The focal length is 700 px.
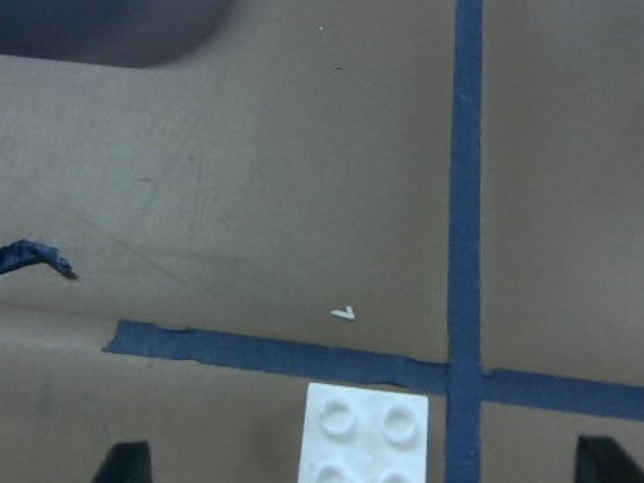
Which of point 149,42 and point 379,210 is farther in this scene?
point 149,42

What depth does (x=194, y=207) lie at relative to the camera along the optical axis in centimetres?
22.6

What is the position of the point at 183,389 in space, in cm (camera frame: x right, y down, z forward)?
(-4.0, 4.3, 20.4)

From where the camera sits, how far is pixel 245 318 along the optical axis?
0.213 meters

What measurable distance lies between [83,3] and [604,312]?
0.693 ft

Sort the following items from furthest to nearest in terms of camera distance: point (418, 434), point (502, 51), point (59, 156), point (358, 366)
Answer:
1. point (502, 51)
2. point (59, 156)
3. point (358, 366)
4. point (418, 434)

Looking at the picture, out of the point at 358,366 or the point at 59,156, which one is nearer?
the point at 358,366

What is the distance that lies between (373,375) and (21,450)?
0.101 m

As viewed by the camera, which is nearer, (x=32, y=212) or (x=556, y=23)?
(x=32, y=212)

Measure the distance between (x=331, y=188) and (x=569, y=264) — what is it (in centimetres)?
8.0

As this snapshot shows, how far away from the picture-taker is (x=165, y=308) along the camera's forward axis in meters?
0.213

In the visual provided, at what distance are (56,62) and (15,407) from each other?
0.120 m

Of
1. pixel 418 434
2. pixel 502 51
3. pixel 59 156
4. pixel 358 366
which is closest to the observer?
pixel 418 434

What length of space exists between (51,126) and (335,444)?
0.142 metres

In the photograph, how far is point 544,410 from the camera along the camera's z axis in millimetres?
207

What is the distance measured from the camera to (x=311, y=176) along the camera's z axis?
23.3 centimetres

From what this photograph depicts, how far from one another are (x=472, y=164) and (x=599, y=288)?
0.186ft

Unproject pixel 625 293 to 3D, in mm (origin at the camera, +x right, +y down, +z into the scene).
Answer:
(95, 16, 222)

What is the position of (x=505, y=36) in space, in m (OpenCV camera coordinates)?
(0.068, -0.077, 0.259)

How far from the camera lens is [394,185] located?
0.233m

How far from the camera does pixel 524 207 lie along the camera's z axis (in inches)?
9.13

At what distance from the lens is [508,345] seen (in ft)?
0.702

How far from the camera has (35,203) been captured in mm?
224
